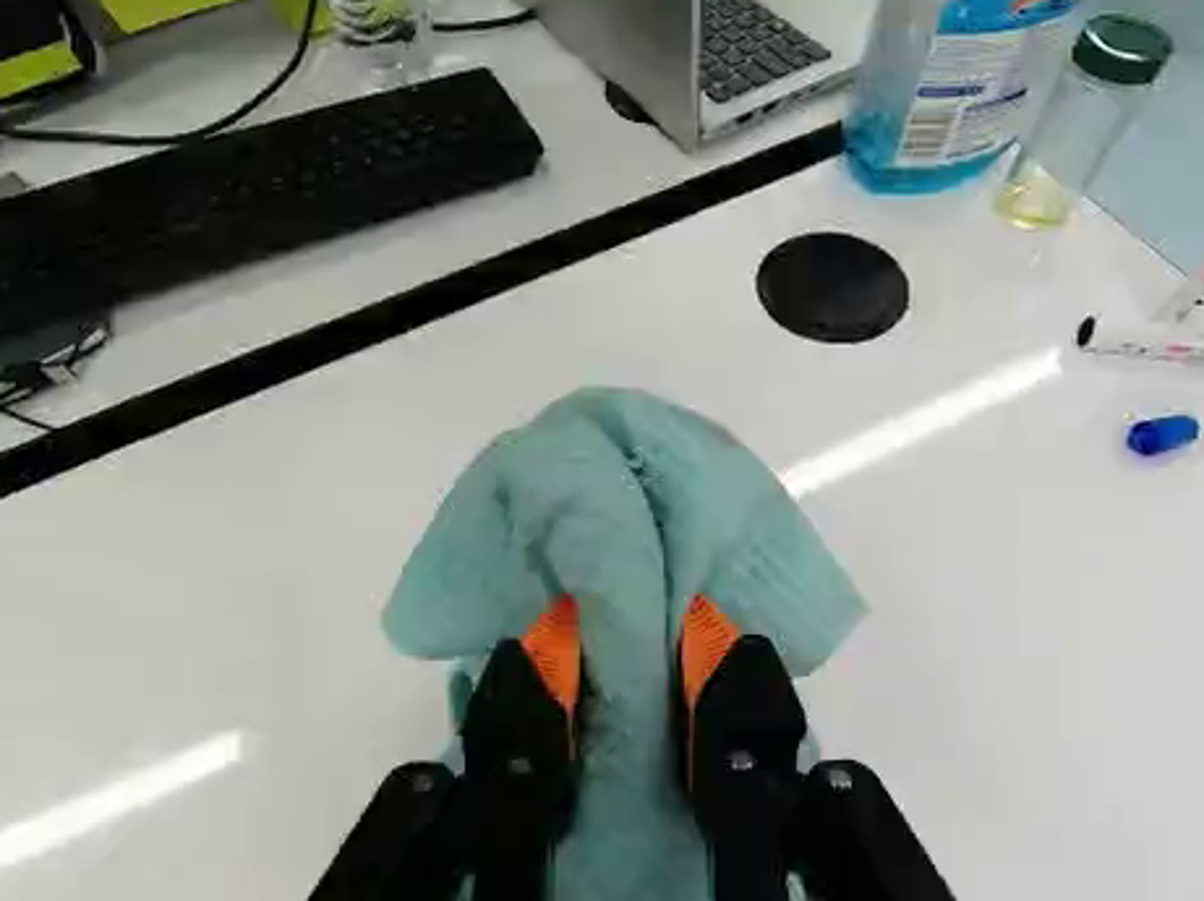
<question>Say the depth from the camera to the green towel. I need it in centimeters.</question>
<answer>14.1 cm</answer>
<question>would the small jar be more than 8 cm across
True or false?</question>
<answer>false</answer>
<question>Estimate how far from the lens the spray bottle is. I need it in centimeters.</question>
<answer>32.6 cm</answer>
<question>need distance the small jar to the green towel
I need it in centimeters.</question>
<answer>37.4 cm</answer>
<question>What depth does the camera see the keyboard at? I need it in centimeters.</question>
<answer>37.6 cm</answer>
